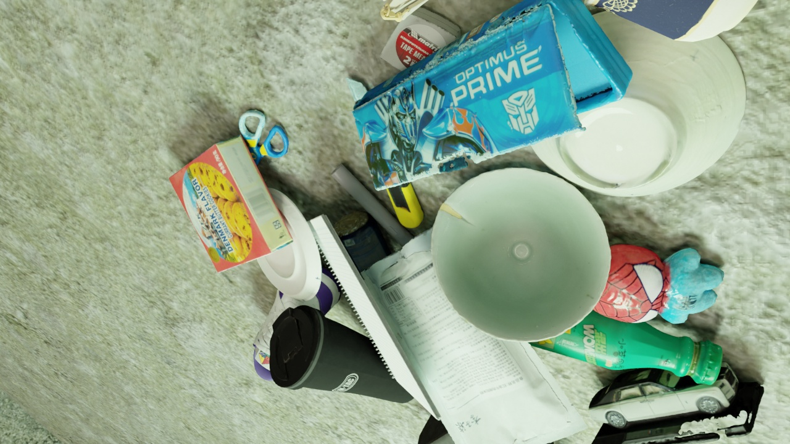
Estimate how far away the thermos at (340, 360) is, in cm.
77.5
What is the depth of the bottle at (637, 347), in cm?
61.3
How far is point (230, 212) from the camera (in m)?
0.692
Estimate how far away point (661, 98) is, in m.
0.432
